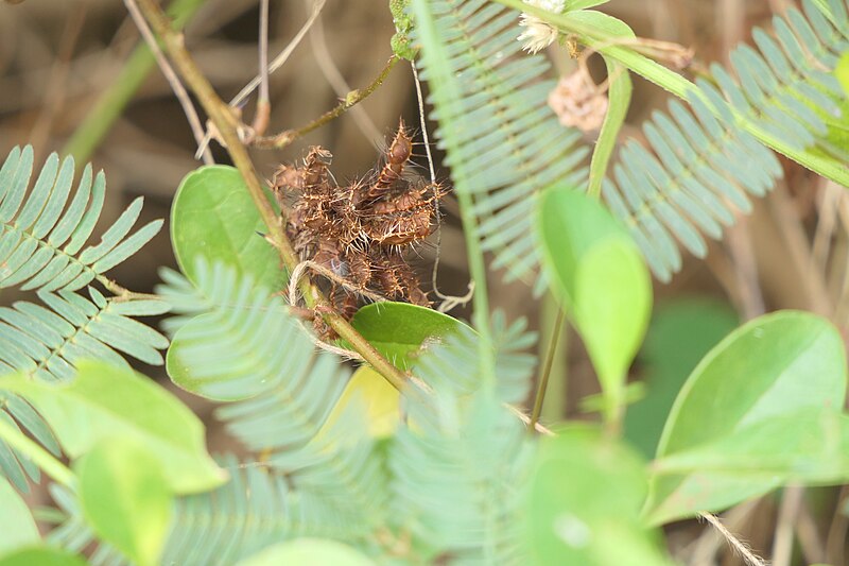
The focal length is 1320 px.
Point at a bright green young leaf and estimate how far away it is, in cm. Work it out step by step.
Pixel: (596, 281)
Endpoints: (565, 188), (620, 407)
Size in the image = sqrt((620 - 565)^2 + (407 - 188)^2) = 226 px
True size ≈ 3.4 cm
Distance = focal length * true size / size in the image = 1320 * 3.4 / 226 = 19.9 cm
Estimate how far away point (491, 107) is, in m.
0.281
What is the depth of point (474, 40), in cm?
28.8
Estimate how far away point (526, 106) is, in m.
0.284
